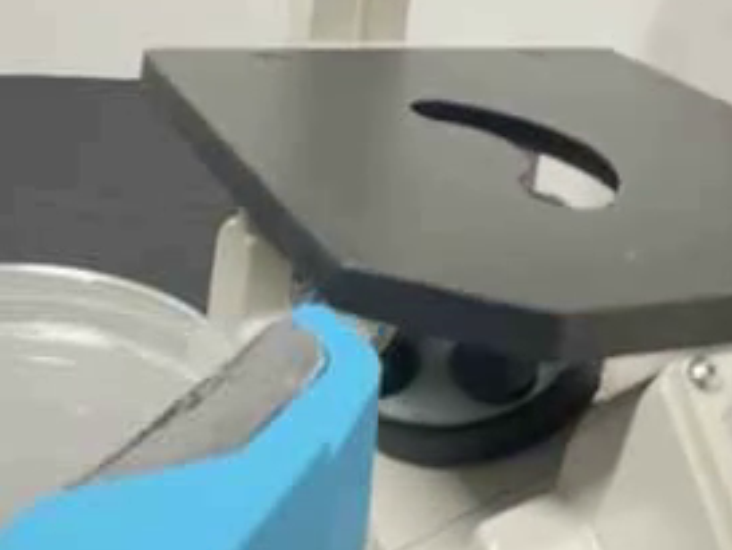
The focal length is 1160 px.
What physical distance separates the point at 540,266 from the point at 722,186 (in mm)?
95

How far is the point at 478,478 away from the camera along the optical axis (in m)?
0.342

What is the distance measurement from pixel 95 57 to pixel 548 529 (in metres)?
0.979

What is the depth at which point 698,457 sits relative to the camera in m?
0.249

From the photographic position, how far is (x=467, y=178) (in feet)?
1.042

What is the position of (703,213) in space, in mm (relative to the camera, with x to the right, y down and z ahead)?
(89, -16, 311)

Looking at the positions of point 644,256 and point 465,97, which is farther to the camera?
point 465,97

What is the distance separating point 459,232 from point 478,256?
0.014 meters

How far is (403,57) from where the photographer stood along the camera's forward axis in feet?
1.430

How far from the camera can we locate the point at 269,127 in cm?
33.8

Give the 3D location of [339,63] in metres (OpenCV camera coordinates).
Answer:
(-0.010, -0.076, 0.416)

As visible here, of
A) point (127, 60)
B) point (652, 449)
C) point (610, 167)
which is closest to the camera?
point (652, 449)

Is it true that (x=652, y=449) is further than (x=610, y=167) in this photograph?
No

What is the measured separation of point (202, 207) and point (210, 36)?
364mm

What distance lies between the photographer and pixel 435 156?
33.1 cm

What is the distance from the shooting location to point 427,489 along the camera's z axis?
0.342 m

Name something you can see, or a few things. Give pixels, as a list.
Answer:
- stage [551,189]

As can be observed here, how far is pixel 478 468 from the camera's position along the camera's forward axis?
34.5 centimetres
